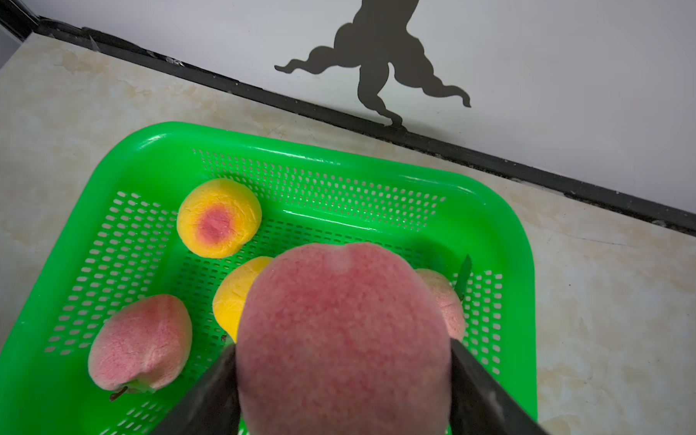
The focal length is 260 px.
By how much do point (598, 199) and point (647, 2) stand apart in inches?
8.36

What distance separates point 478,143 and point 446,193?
165 mm

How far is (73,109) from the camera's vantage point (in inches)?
13.63

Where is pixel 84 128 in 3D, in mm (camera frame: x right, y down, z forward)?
(-360, -113, 340)

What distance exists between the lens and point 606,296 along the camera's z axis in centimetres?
29.4

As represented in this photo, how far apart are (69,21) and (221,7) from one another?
0.319 m

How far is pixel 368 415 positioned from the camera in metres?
0.067

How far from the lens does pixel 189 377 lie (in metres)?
0.259

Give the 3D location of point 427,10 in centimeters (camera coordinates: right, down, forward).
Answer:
(7.3, -17.6, 23.5)

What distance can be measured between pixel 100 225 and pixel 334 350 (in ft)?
0.843

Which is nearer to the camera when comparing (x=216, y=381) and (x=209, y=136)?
(x=216, y=381)

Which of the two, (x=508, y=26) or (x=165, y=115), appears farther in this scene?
(x=165, y=115)

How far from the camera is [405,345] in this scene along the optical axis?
7.4 cm

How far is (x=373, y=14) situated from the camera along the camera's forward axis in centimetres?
25.0

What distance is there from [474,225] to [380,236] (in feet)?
0.342

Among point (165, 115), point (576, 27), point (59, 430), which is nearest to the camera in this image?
point (59, 430)

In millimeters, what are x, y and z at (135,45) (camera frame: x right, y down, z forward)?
(-332, -250, 388)

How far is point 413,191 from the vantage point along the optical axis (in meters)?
0.236

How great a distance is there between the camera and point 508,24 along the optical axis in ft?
0.742

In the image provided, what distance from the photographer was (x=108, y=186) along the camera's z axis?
0.220 metres

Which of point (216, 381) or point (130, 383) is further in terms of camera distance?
point (130, 383)

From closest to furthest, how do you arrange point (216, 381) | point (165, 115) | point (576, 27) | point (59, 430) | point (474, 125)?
point (216, 381) → point (59, 430) → point (576, 27) → point (474, 125) → point (165, 115)

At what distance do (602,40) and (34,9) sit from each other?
2.488 feet
